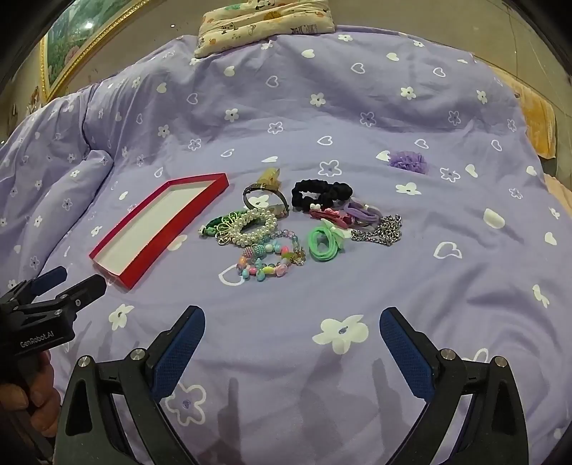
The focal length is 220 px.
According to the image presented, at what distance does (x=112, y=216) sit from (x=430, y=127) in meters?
0.87

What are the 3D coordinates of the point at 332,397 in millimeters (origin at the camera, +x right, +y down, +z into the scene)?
(28, 102, 121)

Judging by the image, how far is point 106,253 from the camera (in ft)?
1.15

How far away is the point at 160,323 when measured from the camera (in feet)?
0.60

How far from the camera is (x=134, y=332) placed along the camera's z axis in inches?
6.92

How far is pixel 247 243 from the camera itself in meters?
0.27

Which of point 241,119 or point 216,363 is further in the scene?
point 241,119

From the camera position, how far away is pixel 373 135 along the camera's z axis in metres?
0.45

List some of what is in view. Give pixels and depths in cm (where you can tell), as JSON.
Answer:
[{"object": "purple fabric flower", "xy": [408, 161], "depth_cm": 32.7}, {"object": "watch", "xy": [264, 199], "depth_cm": 35.2}, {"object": "silver chain", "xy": [376, 230]}, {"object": "black scrunchie", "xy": [321, 191], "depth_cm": 31.0}, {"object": "patterned pillow", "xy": [264, 25]}, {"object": "pearl bracelet", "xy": [256, 227]}]

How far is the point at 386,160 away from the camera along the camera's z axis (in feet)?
1.30

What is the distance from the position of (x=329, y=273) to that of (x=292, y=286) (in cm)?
4.0

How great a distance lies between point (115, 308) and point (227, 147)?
1.540 feet

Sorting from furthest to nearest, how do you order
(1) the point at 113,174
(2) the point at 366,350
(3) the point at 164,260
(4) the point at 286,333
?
1. (1) the point at 113,174
2. (3) the point at 164,260
3. (4) the point at 286,333
4. (2) the point at 366,350

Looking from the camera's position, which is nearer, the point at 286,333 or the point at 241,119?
the point at 286,333

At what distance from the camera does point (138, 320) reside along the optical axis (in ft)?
0.61

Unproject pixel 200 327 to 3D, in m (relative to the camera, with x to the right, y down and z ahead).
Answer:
(-0.047, 0.042, 0.102)

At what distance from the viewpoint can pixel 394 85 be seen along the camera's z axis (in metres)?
0.40

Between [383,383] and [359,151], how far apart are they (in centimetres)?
43.9
